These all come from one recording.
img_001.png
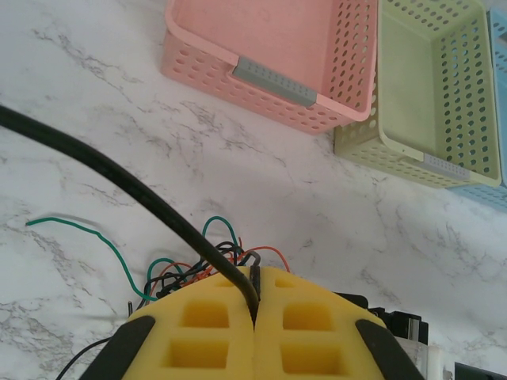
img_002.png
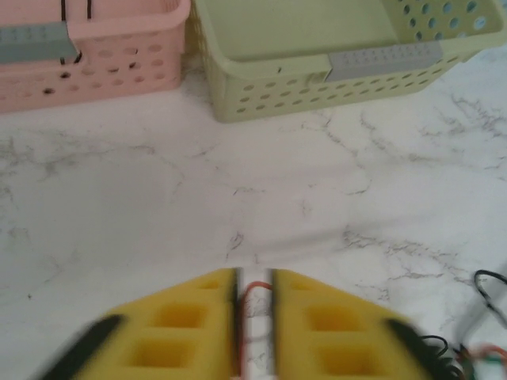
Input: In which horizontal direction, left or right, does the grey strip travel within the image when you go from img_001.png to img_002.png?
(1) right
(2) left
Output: 1
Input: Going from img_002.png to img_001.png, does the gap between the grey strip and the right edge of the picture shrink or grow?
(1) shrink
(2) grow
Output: 2
